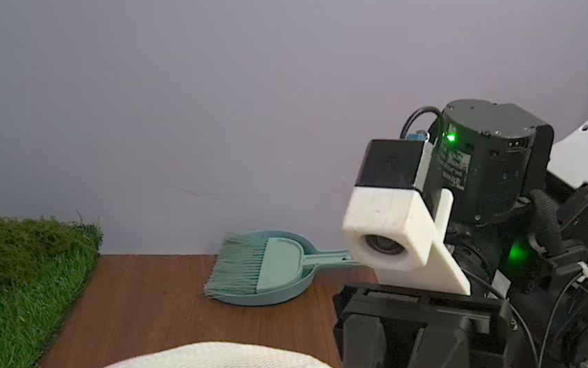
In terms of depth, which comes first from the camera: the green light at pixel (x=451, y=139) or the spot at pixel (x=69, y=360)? green light at pixel (x=451, y=139)
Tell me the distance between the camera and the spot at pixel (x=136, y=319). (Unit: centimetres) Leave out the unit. 58.4
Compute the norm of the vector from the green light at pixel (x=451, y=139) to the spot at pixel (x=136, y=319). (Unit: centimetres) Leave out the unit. 44.9
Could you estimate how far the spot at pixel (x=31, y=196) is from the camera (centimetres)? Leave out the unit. 66.9
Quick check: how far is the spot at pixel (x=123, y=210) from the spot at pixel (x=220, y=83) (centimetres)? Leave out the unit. 20.4
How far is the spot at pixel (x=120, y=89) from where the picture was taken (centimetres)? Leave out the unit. 61.9
